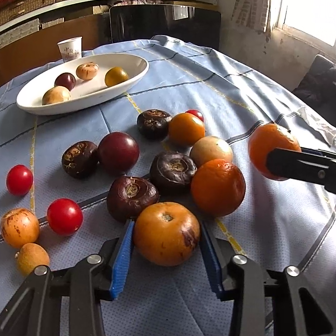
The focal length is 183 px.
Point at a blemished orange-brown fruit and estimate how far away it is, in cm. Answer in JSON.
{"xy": [166, 233], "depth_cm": 10.2}
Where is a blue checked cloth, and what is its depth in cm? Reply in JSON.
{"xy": [228, 73], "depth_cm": 35.2}
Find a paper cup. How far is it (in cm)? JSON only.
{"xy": [70, 48], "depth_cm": 34.7}
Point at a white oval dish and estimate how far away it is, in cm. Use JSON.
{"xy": [121, 87], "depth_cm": 22.4}
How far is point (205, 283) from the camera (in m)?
0.110
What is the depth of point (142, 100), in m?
0.261
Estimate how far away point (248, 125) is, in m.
0.232
